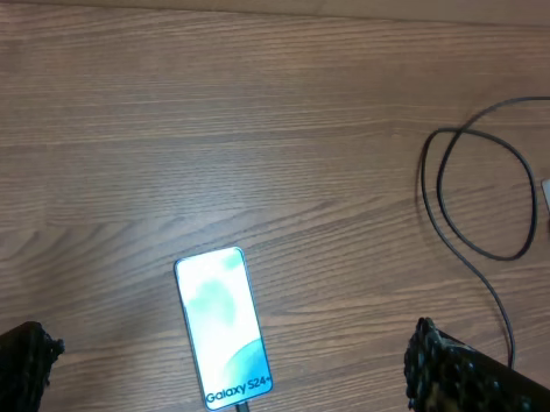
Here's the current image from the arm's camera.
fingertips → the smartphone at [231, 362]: 32.6 centimetres
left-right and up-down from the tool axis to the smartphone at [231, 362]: left 0.2 centimetres, down 24.5 centimetres
